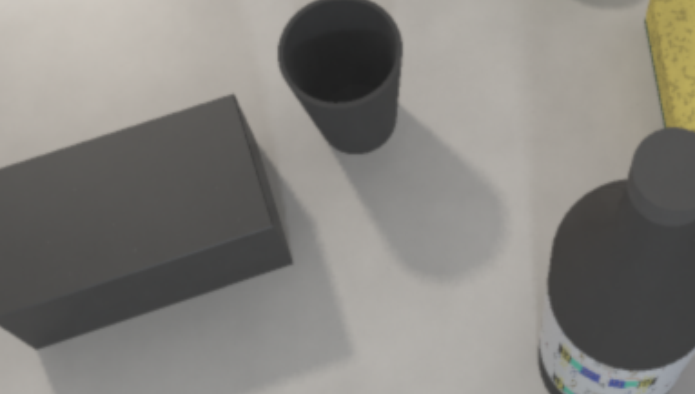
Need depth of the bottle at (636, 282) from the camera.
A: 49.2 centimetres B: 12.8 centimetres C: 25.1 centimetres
A
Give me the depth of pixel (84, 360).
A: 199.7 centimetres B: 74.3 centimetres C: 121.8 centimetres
B
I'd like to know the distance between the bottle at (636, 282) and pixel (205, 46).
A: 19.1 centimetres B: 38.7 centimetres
B
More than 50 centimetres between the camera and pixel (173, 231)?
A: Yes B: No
A
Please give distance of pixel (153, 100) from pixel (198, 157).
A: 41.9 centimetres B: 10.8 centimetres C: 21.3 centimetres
B
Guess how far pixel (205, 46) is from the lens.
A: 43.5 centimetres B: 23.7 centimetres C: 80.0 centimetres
C
